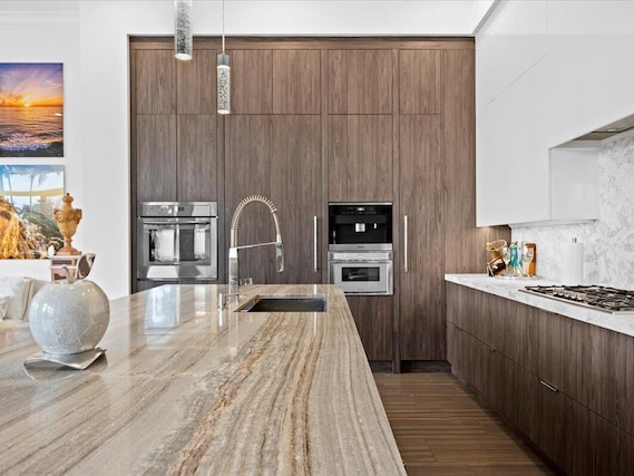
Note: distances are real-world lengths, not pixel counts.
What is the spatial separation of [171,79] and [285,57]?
1.00 meters

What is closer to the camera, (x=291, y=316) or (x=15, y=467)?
(x=15, y=467)

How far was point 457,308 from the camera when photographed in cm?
400

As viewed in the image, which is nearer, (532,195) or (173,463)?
(173,463)

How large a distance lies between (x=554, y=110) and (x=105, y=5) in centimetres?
370

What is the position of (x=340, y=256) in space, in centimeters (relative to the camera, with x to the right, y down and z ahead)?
(20, 16, 436)

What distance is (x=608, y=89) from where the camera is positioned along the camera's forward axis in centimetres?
224

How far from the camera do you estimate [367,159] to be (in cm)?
436

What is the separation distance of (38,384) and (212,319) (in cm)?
84

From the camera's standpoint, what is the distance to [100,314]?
115 centimetres

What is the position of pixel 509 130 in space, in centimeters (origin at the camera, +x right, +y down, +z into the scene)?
(135, -75, 355)

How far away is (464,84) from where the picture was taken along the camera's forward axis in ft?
14.4

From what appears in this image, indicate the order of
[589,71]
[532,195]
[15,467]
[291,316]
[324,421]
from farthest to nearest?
[532,195] > [589,71] > [291,316] > [324,421] > [15,467]

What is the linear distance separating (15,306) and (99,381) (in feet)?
13.0

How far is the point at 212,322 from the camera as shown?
67.7 inches

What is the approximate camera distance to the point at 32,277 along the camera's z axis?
5.04 meters

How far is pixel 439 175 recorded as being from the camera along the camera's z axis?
435cm

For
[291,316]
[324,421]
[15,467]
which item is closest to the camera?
[15,467]

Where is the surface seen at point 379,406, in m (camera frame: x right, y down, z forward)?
(0.10, 0.27, 0.82)

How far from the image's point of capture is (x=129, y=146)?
4370 mm

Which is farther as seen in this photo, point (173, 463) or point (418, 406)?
point (418, 406)

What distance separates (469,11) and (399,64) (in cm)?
71

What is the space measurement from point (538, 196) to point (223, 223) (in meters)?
2.51
